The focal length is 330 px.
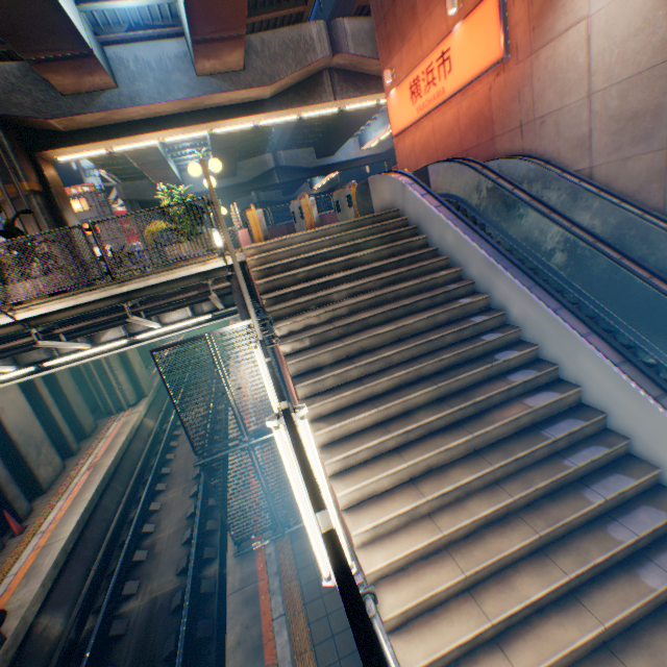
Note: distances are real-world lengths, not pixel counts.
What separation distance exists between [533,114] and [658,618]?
34.8 ft

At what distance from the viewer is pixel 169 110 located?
15500mm

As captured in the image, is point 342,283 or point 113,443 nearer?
point 342,283

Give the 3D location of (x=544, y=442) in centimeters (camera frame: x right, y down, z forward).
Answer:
(287, 148, 454)

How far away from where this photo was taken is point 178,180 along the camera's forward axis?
31672 mm

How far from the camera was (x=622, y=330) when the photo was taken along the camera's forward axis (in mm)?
6062

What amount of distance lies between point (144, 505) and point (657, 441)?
13496 mm

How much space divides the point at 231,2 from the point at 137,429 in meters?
17.3

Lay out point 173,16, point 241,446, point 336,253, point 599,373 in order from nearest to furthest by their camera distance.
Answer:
point 599,373
point 241,446
point 336,253
point 173,16

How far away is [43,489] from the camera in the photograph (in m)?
11.6

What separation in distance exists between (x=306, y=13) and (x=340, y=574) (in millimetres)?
20517

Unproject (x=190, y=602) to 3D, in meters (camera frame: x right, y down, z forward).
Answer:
(-3.30, 6.20, 7.67)

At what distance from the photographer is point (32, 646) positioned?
7188 mm

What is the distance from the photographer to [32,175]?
14609 millimetres

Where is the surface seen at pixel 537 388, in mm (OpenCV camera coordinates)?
(3205, 861, 5246)

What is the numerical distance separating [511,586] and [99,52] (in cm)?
1935

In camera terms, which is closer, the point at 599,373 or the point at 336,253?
the point at 599,373

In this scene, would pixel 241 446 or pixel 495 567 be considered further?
pixel 241 446

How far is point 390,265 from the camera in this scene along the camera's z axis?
7.16 meters

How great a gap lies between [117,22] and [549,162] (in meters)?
16.4

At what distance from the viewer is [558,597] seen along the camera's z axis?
366 cm

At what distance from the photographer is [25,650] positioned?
23.1 ft

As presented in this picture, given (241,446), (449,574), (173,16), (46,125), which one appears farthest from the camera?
(46,125)
